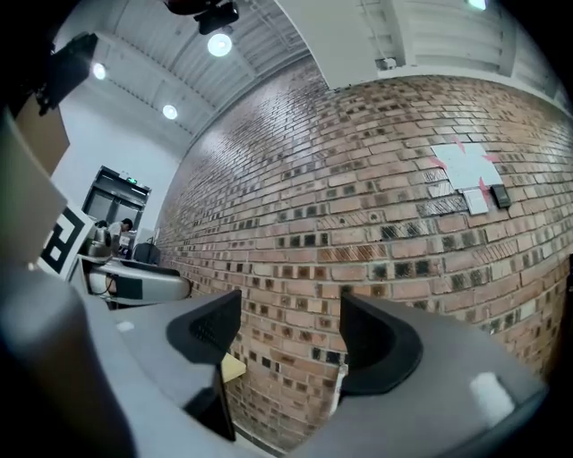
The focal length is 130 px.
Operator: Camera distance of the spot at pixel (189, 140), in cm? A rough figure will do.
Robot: ~420 cm
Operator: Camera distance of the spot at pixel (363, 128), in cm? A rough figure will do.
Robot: ~53 cm
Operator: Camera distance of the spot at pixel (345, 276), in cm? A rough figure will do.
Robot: ~41 cm
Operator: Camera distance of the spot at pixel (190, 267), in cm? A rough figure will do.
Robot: ~100 cm
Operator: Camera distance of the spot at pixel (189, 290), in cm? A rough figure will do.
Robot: ~12 cm
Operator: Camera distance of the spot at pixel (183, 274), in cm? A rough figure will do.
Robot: ~107 cm
